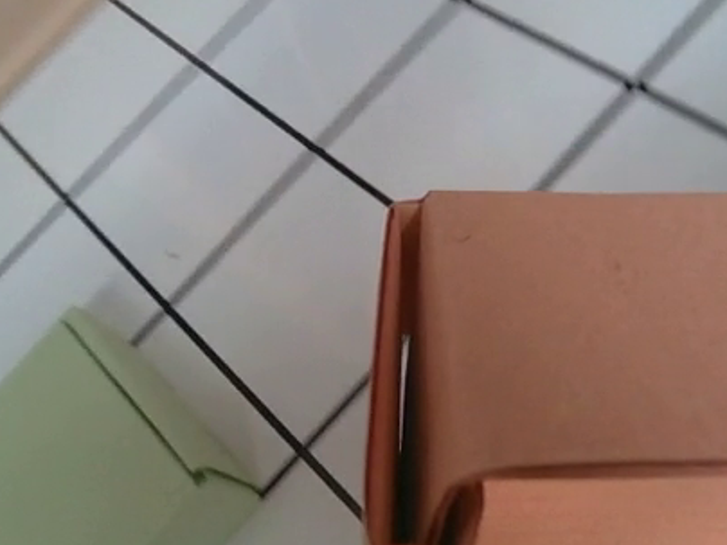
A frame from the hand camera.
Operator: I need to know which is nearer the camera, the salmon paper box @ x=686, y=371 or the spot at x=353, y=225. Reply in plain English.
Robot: Weighing the salmon paper box @ x=686, y=371 against the spot at x=353, y=225 for camera distance, the nearer is the salmon paper box @ x=686, y=371.
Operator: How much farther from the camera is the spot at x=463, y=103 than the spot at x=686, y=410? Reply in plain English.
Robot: Subtracting the depth of the spot at x=686, y=410 from that of the spot at x=463, y=103 gives 10.5 inches.
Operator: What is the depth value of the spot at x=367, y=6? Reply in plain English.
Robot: Judging by eye, the spot at x=367, y=6 is 14.3 inches from the camera.
